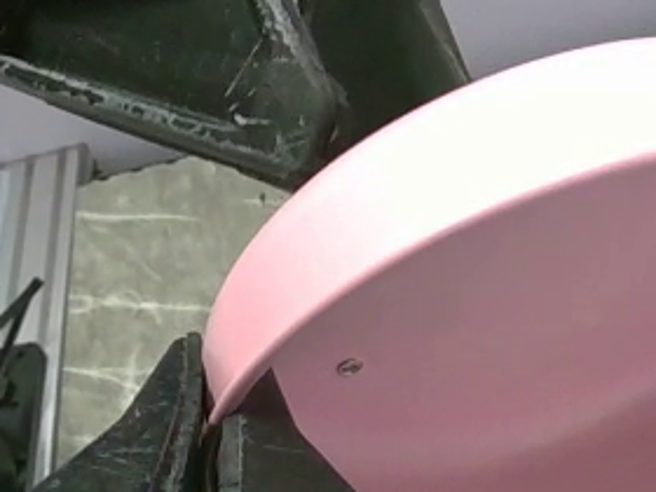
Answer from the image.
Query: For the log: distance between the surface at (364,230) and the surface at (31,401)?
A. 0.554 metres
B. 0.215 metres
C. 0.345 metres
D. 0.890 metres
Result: A.
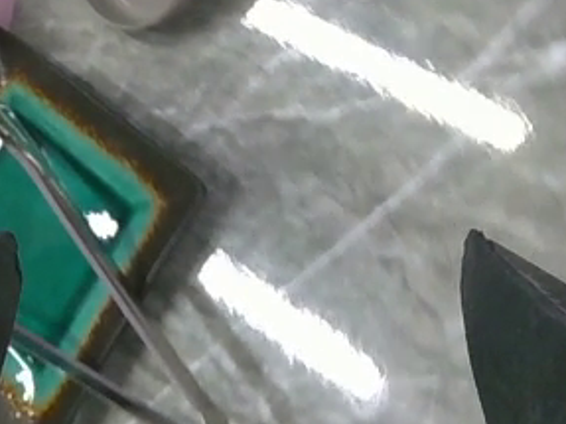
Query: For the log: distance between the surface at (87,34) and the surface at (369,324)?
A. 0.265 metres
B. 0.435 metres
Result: A.
